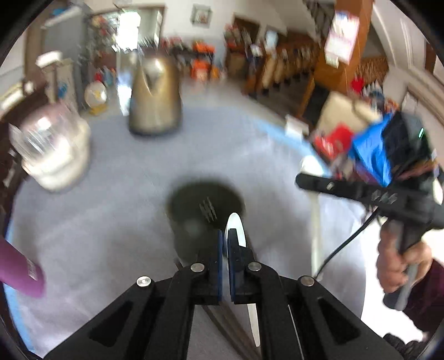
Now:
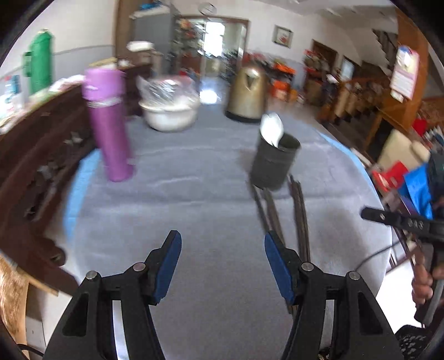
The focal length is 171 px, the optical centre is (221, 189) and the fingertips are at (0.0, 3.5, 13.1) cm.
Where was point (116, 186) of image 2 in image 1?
[38, 305]
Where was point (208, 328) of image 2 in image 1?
out of view
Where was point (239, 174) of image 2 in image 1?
[157, 248]
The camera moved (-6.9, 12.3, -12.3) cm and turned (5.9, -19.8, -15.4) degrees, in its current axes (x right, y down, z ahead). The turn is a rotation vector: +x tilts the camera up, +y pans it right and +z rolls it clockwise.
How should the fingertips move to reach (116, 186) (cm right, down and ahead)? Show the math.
Same point in image 1: (38, 305)
Lens distortion: too large to triangulate
Depth by eye ≈ 29.2 cm
Right of the camera ≈ -20.6 cm
Down from the camera ≈ -0.7 cm
Offset = (right, down, depth) − fingertips = (-20.6, -0.7, 29.2) − (0.0, 3.5, 13.1) = (-20.6, -4.2, 16.1) cm
Between the fingers? no
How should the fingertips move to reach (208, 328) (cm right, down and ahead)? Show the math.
Same point in image 1: out of view, so can't triangulate
Depth by eye ≈ 15.2 cm
Right of the camera ≈ -1.5 cm
Down from the camera ≈ 16.5 cm
Offset = (right, down, depth) − fingertips = (-1.5, 16.5, 15.2) − (0.0, 3.5, 13.1) = (-1.5, 13.0, 2.1) cm
Between the fingers? no
